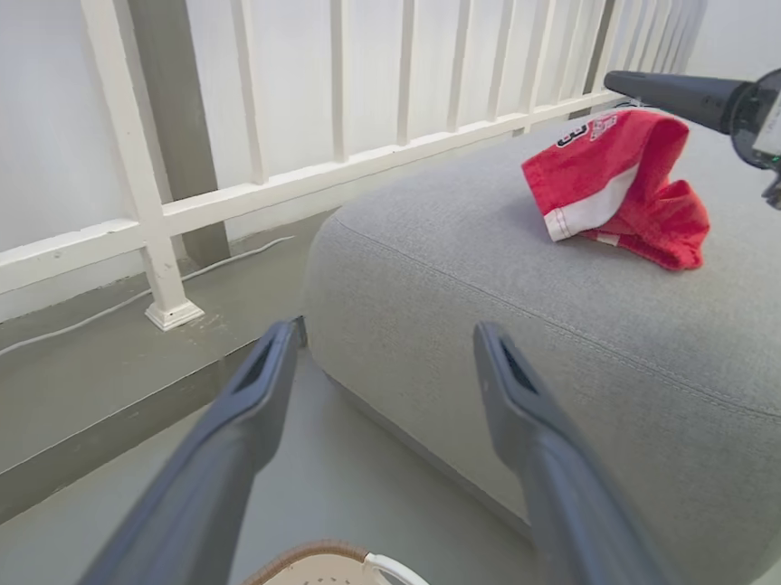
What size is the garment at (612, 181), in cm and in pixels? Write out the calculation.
True size ≈ 12.2 cm
Edge pixels: (598, 116), (628, 249)
Size in the image = √((628 - 598)² + (249 - 116)²) = 136 px
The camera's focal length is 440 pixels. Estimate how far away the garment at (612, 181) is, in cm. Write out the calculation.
Distance = focal length · true size / size in the image = 440 · 12.2 / 136 = 39.5 cm
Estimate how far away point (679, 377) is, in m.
0.32
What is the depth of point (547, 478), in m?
0.07
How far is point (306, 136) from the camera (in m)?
1.06
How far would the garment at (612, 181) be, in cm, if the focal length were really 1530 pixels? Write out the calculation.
Distance = focal length · true size / size in the image = 1530 · 12.2 / 136 = 137.2 cm
